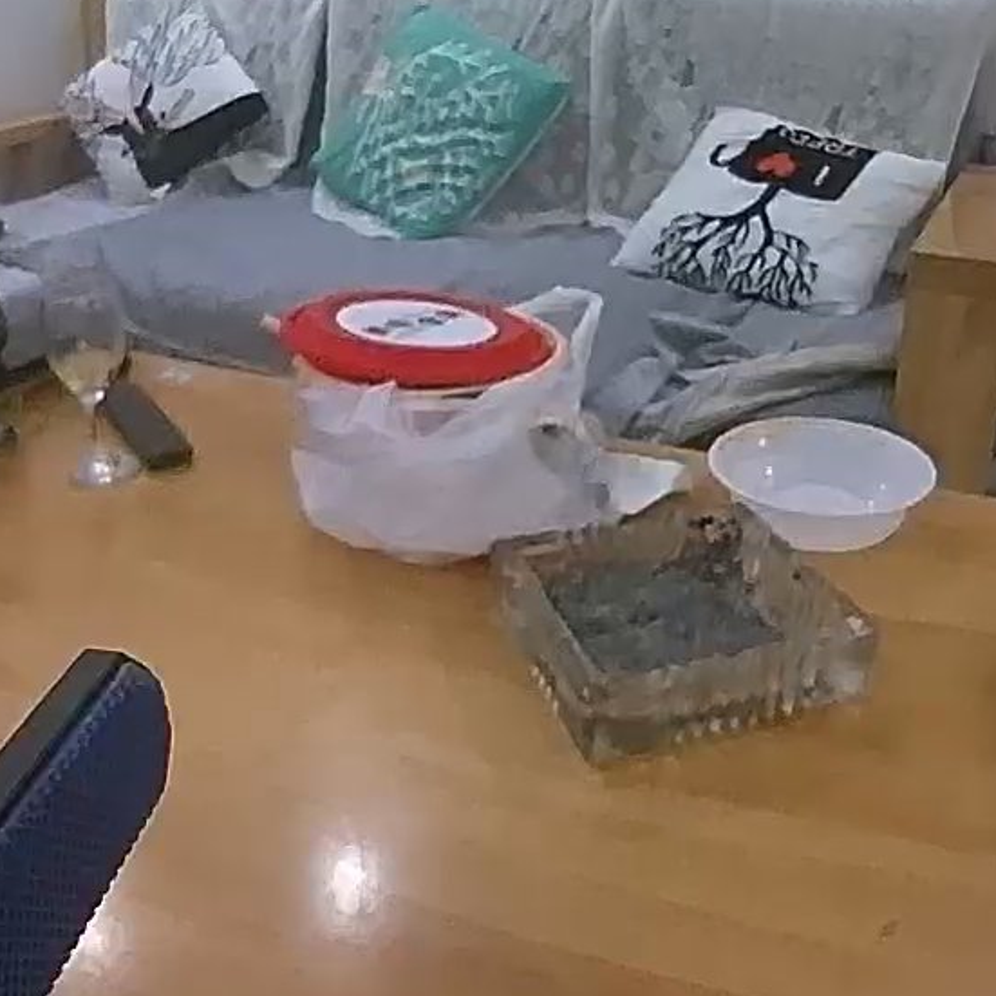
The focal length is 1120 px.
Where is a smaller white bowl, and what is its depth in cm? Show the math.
Pixel: (863, 503)
Edges: (714, 476), (929, 493)
Span in the image = √((929 − 714)² + (493 − 476)²) = 216 px
Actual span ≈ 13.8 cm
Depth = focal length × actual span / span in the image = 1120 × 13.8 / 216 = 71.6 cm
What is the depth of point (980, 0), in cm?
163.1
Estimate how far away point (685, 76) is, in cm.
182.4
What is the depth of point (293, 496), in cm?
70.8
